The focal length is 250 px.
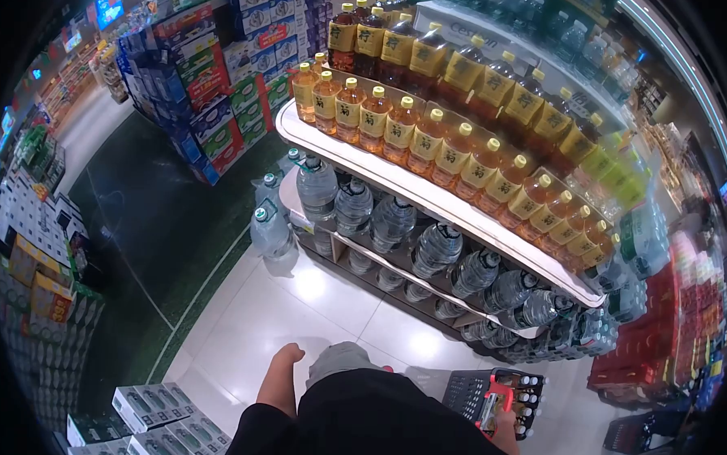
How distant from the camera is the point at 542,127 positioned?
1.538ft

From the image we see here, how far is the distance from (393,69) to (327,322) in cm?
135.7

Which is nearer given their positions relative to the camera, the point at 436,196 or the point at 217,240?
the point at 436,196

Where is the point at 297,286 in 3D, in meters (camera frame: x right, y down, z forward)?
(-0.417, 0.367, 1.501)

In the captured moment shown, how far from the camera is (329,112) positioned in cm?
70.4

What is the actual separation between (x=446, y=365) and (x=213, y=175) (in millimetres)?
2163

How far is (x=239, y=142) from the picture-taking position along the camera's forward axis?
1.838 m

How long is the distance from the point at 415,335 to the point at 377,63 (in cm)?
143.4

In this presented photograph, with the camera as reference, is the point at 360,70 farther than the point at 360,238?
No

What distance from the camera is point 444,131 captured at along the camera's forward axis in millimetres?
621

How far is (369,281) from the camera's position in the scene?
143.2cm

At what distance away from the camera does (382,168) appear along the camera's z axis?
0.744 metres

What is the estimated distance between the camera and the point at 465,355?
135.8 centimetres

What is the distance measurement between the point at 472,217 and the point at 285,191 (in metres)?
0.861

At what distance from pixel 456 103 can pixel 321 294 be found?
1.288 metres

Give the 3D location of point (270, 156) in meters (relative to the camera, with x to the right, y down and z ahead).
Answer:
(-0.800, -0.609, 1.980)

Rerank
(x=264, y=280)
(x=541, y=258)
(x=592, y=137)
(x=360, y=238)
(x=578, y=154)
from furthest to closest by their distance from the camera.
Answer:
(x=264, y=280)
(x=360, y=238)
(x=541, y=258)
(x=578, y=154)
(x=592, y=137)

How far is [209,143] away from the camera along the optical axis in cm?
154.5

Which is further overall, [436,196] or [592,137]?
[436,196]

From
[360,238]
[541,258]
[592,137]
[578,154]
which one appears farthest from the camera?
[360,238]

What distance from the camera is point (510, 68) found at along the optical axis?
435 mm

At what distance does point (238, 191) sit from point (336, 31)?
166.2 cm

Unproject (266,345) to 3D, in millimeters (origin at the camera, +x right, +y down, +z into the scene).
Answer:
(-606, 728, 1336)
